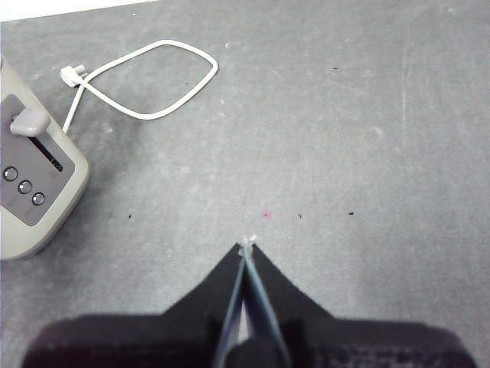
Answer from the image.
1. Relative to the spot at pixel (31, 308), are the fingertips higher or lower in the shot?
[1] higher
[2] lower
[1] higher
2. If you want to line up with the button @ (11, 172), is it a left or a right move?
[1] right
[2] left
[2] left
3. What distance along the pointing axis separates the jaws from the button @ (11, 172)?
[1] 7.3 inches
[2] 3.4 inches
[1] 7.3 inches
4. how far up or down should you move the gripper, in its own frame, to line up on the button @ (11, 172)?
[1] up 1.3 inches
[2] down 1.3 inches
[2] down 1.3 inches
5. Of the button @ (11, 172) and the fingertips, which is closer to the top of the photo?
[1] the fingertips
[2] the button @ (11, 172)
[2] the button @ (11, 172)
